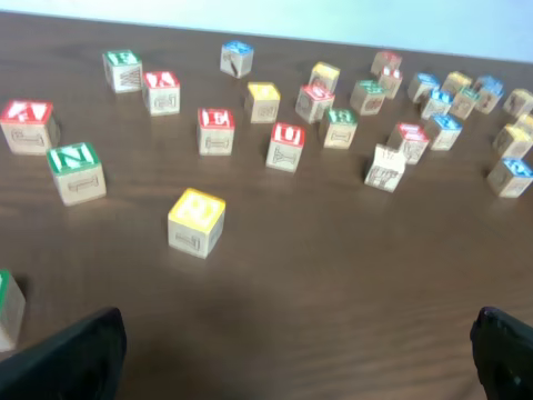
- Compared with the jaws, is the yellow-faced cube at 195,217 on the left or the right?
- My answer: left.
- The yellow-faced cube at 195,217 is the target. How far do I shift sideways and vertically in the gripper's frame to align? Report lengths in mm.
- The gripper should go 66 millimetres left and 44 millimetres down.
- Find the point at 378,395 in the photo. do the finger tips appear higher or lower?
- In the photo, the finger tips appear higher than the point at 378,395.
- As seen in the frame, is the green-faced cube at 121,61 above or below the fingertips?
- In the frame, the green-faced cube at 121,61 is above the fingertips.
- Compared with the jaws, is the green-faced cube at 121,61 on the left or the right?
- My answer: left.
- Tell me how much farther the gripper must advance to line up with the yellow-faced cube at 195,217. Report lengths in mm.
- Something like 141 millimetres.
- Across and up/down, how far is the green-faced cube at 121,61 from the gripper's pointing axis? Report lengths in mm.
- To line the gripper up with the green-faced cube at 121,61 in its own frame, it should move 176 millimetres left and 39 millimetres up.
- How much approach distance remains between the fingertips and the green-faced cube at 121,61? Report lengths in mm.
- That'd be 315 millimetres.
